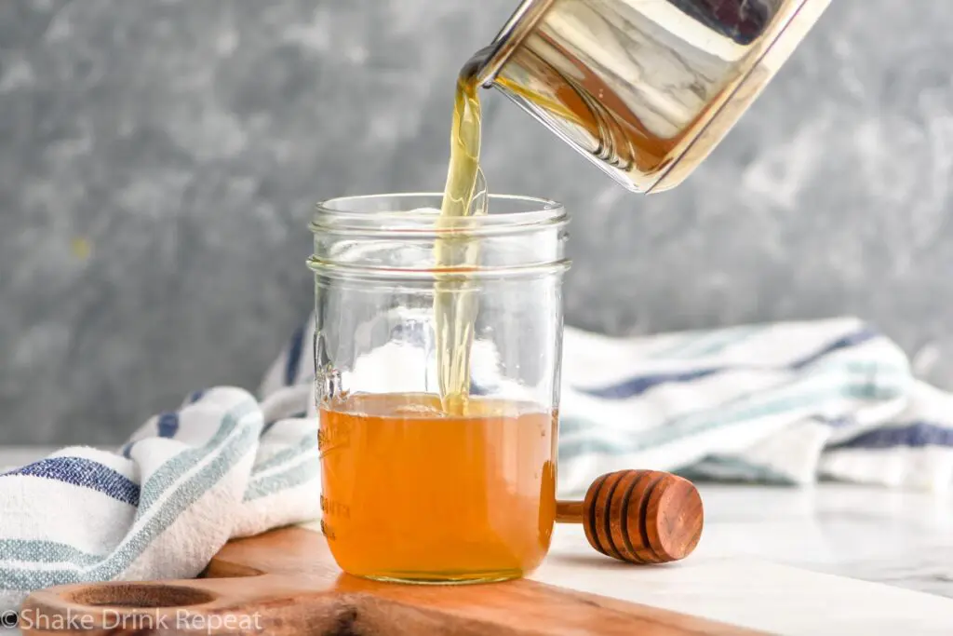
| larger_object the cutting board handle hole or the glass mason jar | The glass mason jar. |
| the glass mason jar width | 0.08 meters. |
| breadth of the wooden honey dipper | 0.03 meters. |
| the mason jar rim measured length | 0.08 meters. |
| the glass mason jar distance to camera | 0.67 meters. |
